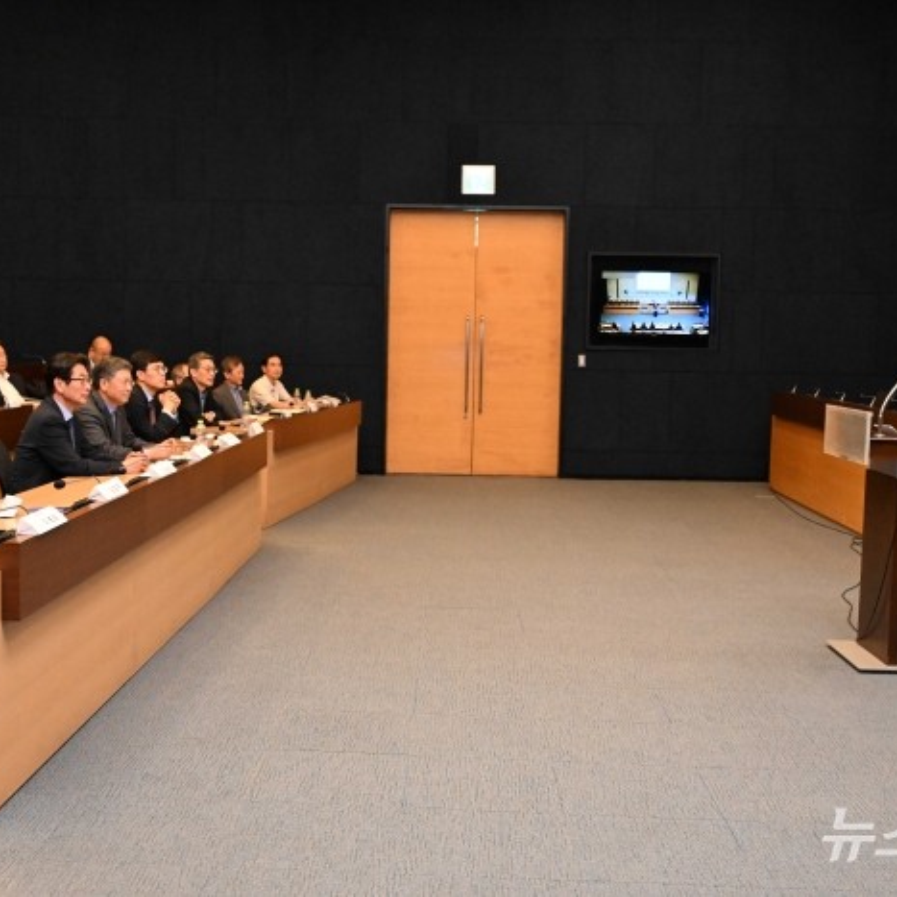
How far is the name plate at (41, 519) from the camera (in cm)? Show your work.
Edges: (15, 531), (65, 514)
Physical span ≈ 15.8 cm
Apparent span = sqrt((65 - 15)^2 + (531 - 514)^2) = 53 px
Focal length ≈ 1300 px
Depth = focal length * physical span / apparent span = 1300 * 15.8 / 53 = 387.5 cm
